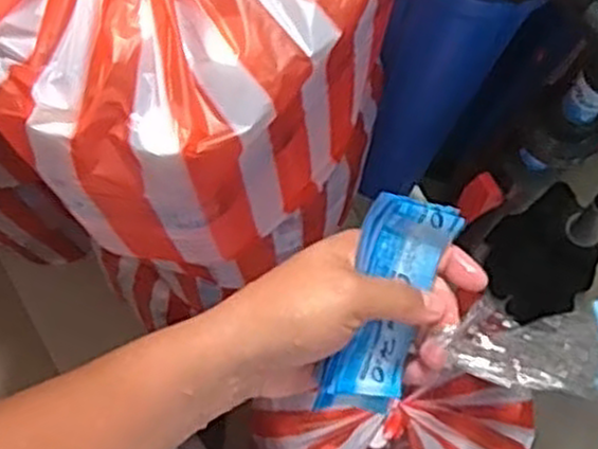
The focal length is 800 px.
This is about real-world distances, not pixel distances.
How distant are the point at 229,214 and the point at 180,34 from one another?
137 millimetres

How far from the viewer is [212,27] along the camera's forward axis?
442mm

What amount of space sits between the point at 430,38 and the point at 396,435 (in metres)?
0.513

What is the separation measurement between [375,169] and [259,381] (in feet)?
1.646

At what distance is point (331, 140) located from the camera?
0.606 m

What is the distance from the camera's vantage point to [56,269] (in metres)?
1.495

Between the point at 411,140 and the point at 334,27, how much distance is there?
14.70 inches

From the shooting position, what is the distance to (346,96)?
22.87 inches

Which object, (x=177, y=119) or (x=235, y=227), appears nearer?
(x=177, y=119)

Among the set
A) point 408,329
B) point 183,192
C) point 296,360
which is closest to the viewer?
point 296,360

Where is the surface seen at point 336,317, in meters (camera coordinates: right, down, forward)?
(0.016, 0.041, 0.359)

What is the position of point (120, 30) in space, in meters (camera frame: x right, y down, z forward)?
(-0.097, -0.106, 0.429)

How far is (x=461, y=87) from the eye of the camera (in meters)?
0.714

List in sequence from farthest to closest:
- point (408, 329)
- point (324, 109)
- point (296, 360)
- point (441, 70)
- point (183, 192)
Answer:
1. point (441, 70)
2. point (324, 109)
3. point (183, 192)
4. point (408, 329)
5. point (296, 360)

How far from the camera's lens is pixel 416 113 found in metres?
0.760

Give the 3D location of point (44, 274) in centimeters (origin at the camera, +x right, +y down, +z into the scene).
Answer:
(-47.7, 9.4, 149.6)

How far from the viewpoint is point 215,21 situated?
441mm

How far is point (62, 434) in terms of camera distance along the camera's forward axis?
1.215 feet

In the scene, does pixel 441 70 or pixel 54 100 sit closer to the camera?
pixel 54 100

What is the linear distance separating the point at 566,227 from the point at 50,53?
1174 mm

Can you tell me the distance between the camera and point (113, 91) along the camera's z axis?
423mm

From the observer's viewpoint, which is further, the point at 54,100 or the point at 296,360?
the point at 54,100

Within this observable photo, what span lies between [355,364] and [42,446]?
15.0 cm
